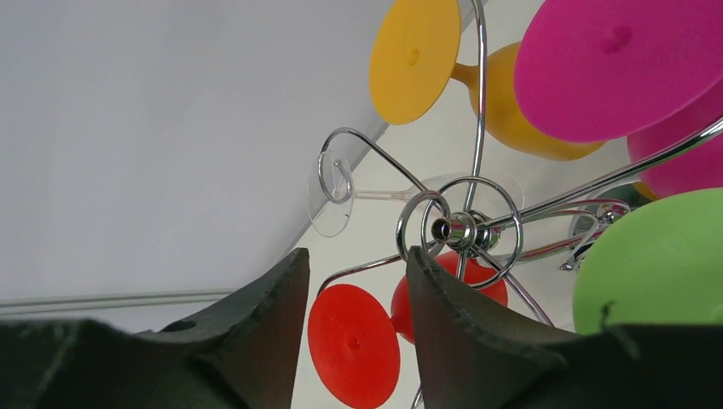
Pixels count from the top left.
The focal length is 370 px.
For this image, is the camera closer to the spot at <86, 330> or not, when compared with the spot at <240, 32>?
[A] Yes
[B] No
=> A
Is the spot at <417, 296> at a shallower depth than the spot at <192, 229>?
[A] No
[B] Yes
=> B
what's the real distance the spot at <160, 245> to the spot at <349, 290>
[A] 78 centimeters
[B] 42 centimeters
=> A
